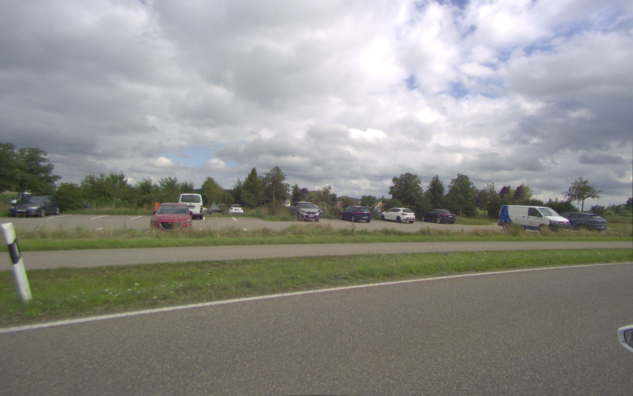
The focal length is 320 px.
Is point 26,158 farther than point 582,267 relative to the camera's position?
Yes

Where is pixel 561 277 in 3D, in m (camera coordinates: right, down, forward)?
(4.92, 1.50, 6.57)

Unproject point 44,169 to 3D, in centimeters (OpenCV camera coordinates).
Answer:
(-2388, -255, 2826)

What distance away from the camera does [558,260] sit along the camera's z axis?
8.48 metres

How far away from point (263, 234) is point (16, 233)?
8.26 m

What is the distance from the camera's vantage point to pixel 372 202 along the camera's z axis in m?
35.9

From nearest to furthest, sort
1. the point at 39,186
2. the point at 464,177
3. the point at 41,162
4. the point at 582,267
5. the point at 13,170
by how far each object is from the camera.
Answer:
the point at 582,267
the point at 13,170
the point at 39,186
the point at 41,162
the point at 464,177

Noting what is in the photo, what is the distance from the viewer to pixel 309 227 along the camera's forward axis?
55.0 ft

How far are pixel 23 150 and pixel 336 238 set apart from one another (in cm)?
3073

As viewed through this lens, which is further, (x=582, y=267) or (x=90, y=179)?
(x=90, y=179)

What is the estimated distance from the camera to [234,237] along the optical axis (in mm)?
12044

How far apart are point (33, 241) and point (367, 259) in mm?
9346

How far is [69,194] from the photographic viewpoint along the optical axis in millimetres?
26403

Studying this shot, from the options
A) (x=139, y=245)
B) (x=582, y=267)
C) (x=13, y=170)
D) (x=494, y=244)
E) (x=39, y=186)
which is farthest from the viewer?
(x=39, y=186)

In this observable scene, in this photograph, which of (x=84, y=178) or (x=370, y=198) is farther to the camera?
(x=84, y=178)

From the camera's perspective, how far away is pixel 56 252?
792 centimetres

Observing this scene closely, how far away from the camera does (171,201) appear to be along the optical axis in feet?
95.1

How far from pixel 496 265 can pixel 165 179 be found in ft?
172

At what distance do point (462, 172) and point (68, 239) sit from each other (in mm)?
36378

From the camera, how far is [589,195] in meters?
42.3

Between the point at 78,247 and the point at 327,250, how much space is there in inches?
271

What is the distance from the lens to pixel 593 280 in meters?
6.27

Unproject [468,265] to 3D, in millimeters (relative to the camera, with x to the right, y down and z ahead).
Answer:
(3357, 1405, 7255)
